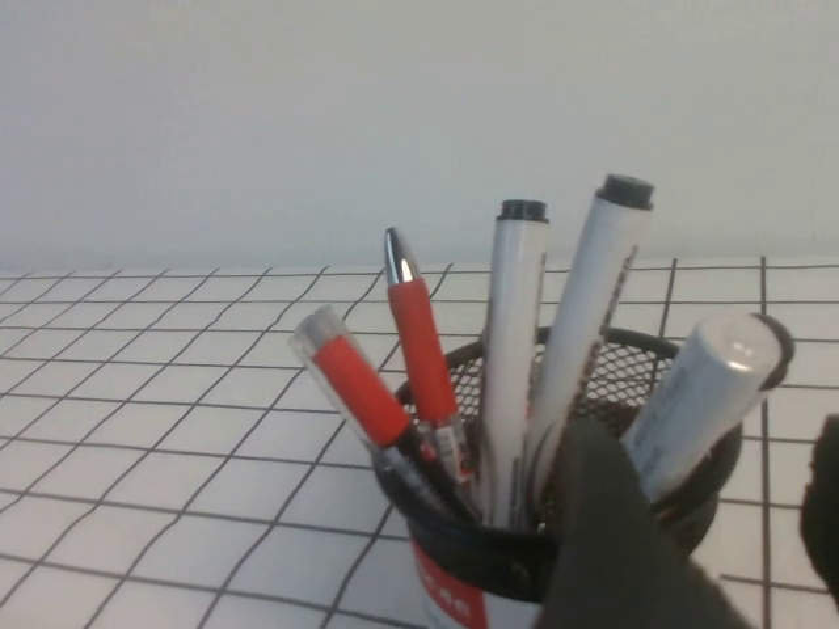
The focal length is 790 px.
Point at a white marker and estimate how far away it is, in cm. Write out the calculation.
Position in the image: (703, 392)
Edges: (669, 369), (732, 429)
Size in the image = √((732 − 669)² + (429 − 369)²) = 87 px
Actual size ≈ 1.6 cm
Depth = focal length × actual size ÷ size in the image = 790 × 1.6 ÷ 87 = 14.5 cm
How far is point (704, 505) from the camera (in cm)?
18.4
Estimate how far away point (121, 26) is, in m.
0.528
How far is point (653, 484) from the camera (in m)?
0.179
